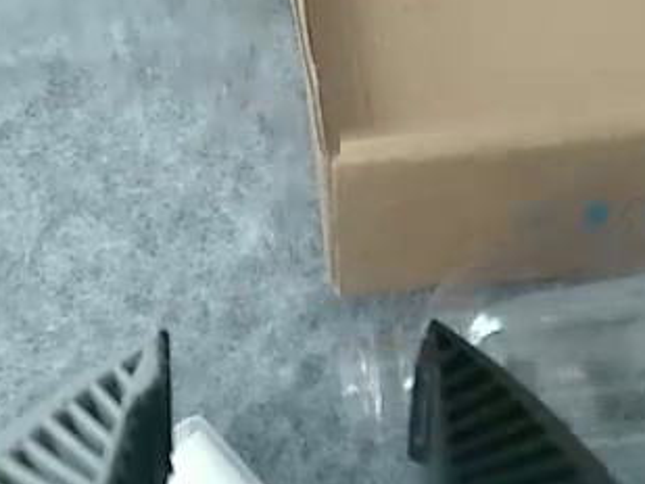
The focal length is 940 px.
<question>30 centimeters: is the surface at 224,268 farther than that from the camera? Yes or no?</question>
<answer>no</answer>
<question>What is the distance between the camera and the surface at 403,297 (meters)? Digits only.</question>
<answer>0.181</answer>
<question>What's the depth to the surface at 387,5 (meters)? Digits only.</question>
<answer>0.211</answer>
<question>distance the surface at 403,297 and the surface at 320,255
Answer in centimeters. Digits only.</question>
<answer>1.8</answer>
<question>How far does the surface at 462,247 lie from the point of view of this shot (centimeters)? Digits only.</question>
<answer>16.8</answer>
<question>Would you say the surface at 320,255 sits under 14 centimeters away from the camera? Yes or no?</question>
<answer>no</answer>
